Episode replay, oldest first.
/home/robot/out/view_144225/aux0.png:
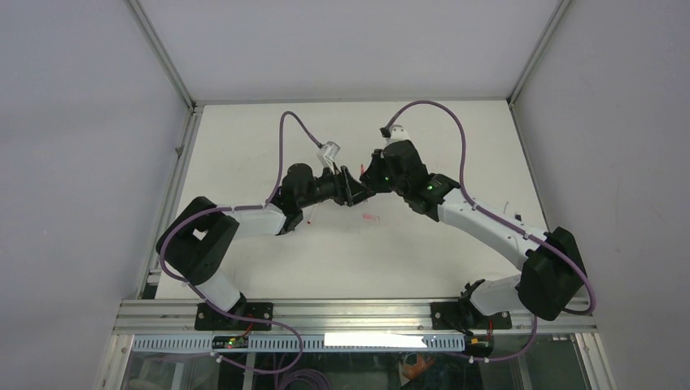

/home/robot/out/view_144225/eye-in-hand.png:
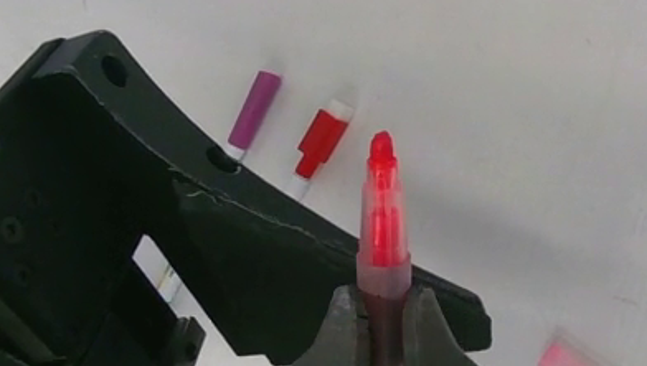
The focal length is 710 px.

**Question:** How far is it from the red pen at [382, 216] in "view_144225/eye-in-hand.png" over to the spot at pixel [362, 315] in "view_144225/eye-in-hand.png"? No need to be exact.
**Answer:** About 20 mm

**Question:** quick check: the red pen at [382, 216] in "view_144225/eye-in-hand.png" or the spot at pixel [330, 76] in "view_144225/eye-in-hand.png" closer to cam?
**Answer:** The red pen at [382, 216] in "view_144225/eye-in-hand.png"

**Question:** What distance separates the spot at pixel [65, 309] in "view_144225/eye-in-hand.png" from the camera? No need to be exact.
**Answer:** About 159 mm

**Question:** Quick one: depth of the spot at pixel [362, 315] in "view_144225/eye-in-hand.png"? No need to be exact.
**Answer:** About 125 mm

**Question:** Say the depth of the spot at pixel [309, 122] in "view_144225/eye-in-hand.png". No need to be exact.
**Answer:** About 360 mm

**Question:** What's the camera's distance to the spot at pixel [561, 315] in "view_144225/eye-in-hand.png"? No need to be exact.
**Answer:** About 288 mm

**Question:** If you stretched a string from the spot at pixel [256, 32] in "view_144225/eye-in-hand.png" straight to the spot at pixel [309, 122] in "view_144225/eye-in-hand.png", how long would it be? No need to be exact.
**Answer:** About 61 mm

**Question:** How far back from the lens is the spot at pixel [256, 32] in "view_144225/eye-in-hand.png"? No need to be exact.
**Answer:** About 383 mm

